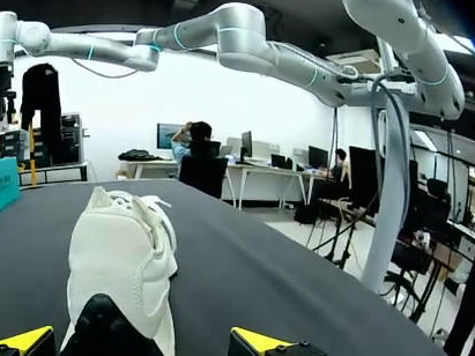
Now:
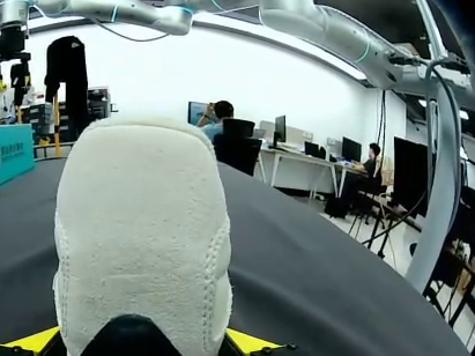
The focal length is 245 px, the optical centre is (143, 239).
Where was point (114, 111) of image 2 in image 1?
[86, 136]
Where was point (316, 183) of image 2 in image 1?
[284, 193]
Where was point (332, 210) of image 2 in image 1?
[301, 218]
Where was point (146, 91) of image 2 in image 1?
[116, 115]
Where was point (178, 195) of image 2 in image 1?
[148, 233]
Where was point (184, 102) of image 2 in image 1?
[153, 124]
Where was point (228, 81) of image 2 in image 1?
[195, 101]
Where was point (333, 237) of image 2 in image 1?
[277, 244]
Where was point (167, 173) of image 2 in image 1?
[143, 225]
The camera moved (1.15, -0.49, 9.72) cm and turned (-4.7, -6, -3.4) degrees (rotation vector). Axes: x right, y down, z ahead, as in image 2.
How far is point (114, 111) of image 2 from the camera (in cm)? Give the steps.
In image 1: (86, 136)
Lens distortion: too large to triangulate
Depth ~ 286.6 cm
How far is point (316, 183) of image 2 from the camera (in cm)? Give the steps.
In image 1: (284, 193)
Lens distortion: too large to triangulate
Depth ~ 340.8 cm
